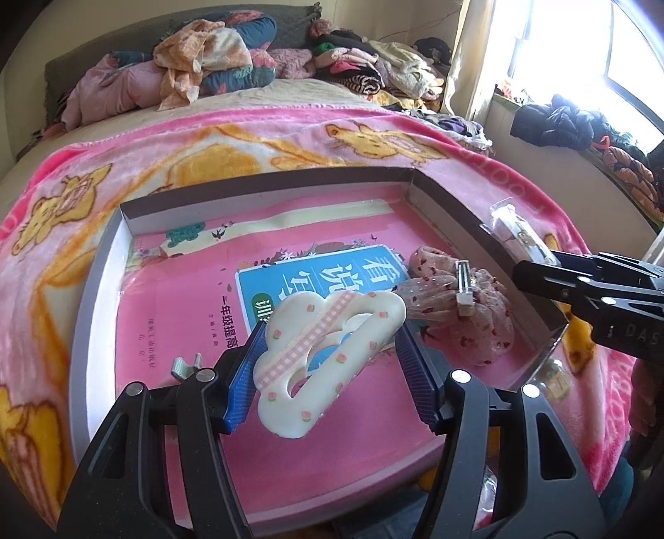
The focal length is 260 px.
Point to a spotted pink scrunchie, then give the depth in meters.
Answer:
[477, 319], 0.135 meters

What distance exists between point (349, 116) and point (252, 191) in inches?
16.98

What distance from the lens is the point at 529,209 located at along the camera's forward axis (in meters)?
0.330

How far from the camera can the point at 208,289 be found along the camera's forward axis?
6.18 inches

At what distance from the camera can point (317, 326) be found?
0.097m

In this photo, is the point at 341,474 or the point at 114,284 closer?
the point at 341,474

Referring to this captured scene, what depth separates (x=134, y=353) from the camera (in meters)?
0.115

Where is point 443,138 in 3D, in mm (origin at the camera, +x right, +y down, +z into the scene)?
(261, -293, 502)

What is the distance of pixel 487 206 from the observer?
0.309m

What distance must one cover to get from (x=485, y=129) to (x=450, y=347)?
6.109 ft

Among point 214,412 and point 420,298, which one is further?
point 420,298

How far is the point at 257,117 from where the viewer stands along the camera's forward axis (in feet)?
1.509

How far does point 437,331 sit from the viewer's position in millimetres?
157

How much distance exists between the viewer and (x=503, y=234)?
0.417ft

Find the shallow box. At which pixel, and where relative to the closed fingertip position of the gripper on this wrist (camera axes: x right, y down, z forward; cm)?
[266, 189], offset (-5.7, -10.1, 8.4)

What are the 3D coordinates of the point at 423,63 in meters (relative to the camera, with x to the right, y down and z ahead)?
(0.618, -1.350, 1.239)

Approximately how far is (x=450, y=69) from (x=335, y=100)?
117.3 centimetres

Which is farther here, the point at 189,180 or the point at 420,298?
the point at 189,180

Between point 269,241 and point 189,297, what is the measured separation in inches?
3.01
